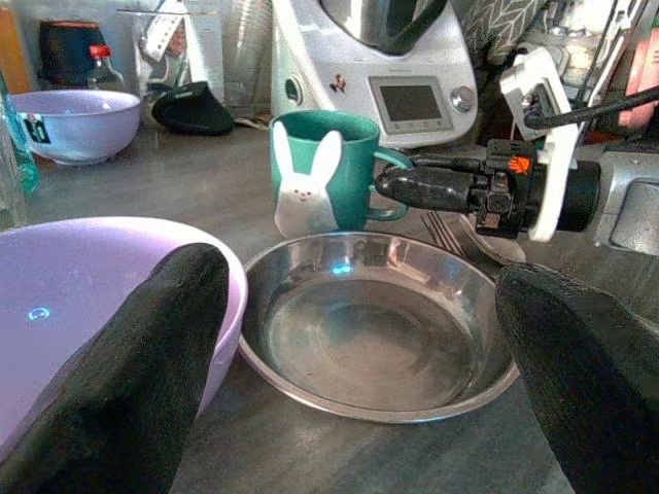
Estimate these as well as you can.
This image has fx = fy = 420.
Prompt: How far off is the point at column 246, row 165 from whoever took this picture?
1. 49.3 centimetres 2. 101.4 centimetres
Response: 1

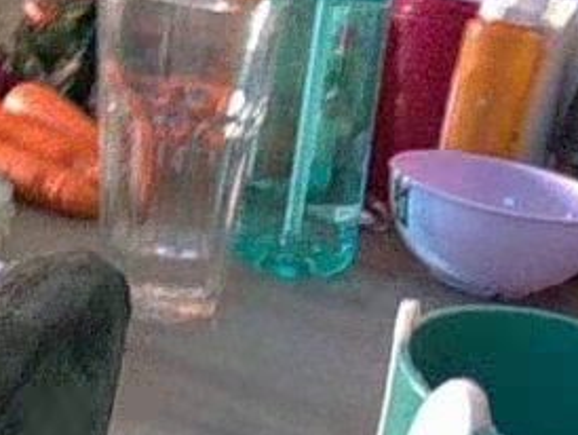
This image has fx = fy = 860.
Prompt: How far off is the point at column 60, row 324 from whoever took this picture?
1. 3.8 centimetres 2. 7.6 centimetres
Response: 2

